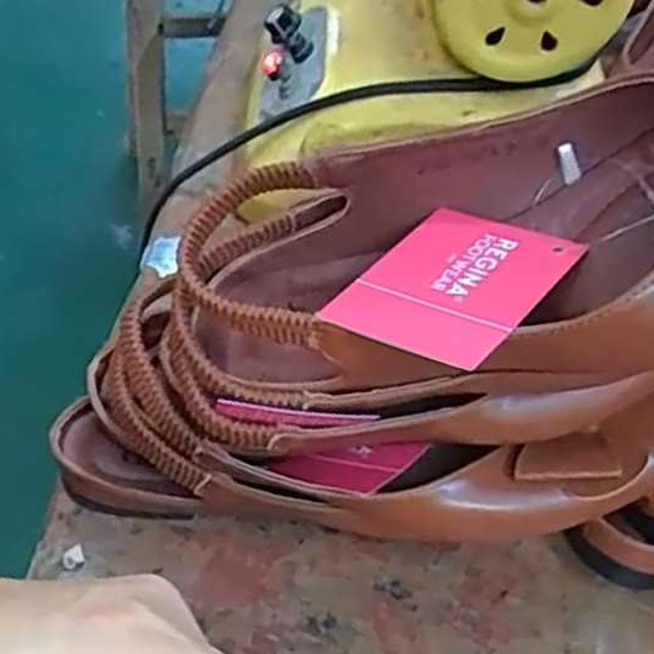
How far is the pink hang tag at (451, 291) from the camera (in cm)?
28.9
